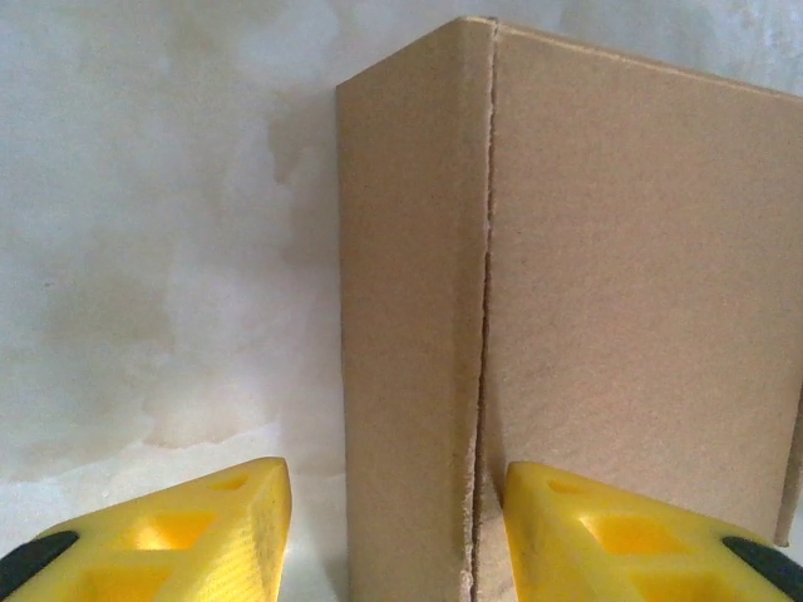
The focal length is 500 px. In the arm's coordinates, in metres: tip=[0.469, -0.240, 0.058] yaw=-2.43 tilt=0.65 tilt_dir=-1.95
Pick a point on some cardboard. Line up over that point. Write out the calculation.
Cardboard: at (572, 216)
Going straight down, the gripper lands at: (311, 418)
Gap right in the picture ~ 0.030 m
Gap up in the picture ~ 0.050 m
Picture right, in the arm's axes = (cos(yaw), sin(yaw)) = (cos(-2.43), sin(-2.43)) = (-0.757, -0.653)
Picture up, in the arm's axes = (-sin(yaw), cos(yaw)) = (0.653, -0.757)
Move = gap right * picture right + gap up * picture up = 0.030 * (-0.757, -0.653) + 0.050 * (0.653, -0.757) = (0.010, -0.057) m
New position = tip + move = (0.469, -0.240) + (0.010, -0.057) = (0.479, -0.297) m
Distance to move = sqrt(0.010**2 + (-0.057)**2) = 0.058 m
Already lined up (within 0.02 m)? 0.058 >= 0.02, so no
